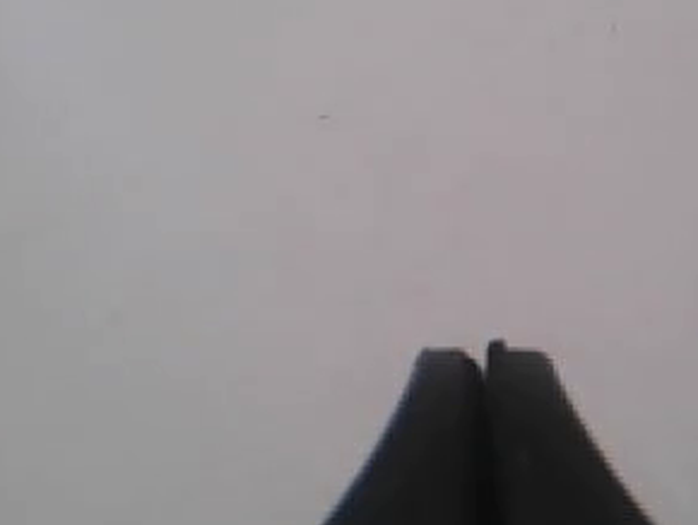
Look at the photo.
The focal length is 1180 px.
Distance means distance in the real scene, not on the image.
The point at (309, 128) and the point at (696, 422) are 13 centimetres apart.
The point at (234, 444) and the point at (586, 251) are 9 centimetres apart.
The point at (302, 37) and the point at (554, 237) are 11 centimetres apart.
